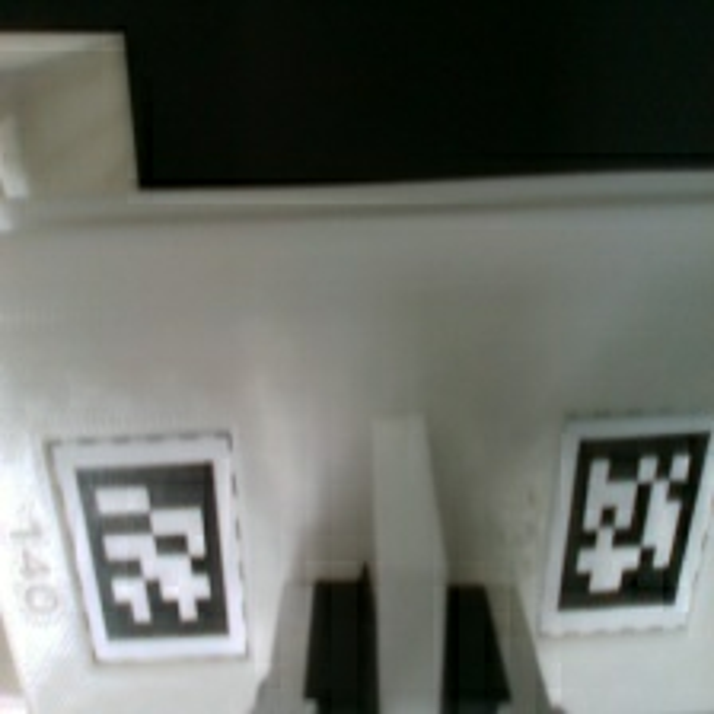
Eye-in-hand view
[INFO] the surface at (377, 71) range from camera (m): 0.125
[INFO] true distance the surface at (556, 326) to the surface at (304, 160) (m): 0.075
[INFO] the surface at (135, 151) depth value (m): 0.127
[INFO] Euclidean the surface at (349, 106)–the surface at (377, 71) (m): 0.009
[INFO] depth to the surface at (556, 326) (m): 0.073
